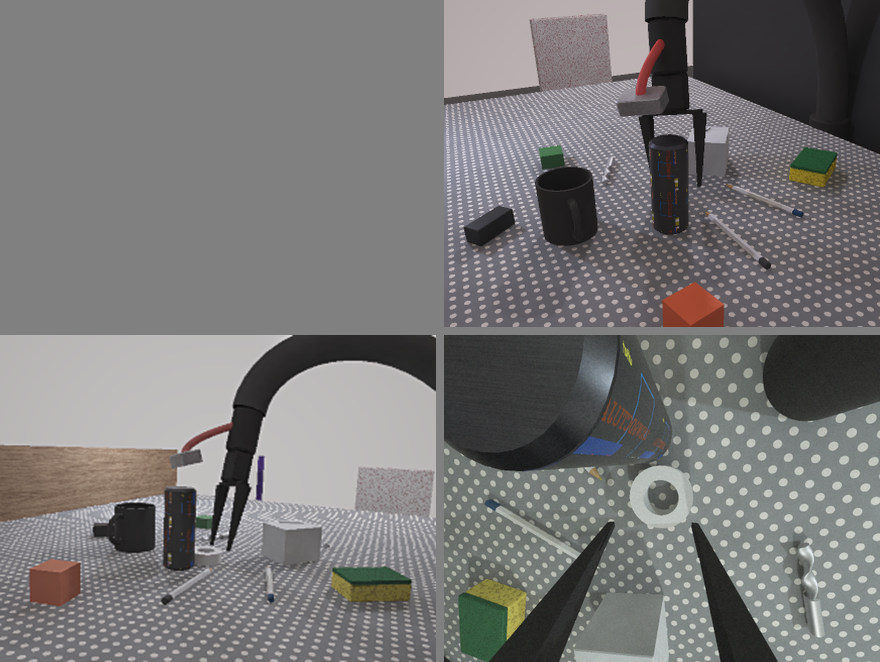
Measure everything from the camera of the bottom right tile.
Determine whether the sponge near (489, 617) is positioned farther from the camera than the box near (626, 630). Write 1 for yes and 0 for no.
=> 1
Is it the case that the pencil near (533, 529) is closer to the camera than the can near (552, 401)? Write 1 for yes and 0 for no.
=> 0
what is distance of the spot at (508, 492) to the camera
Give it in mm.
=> 194 millimeters
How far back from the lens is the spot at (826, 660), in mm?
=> 185 millimeters
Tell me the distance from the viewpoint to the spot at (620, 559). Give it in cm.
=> 19.3 centimeters
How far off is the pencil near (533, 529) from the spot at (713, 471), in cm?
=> 20.3 centimeters
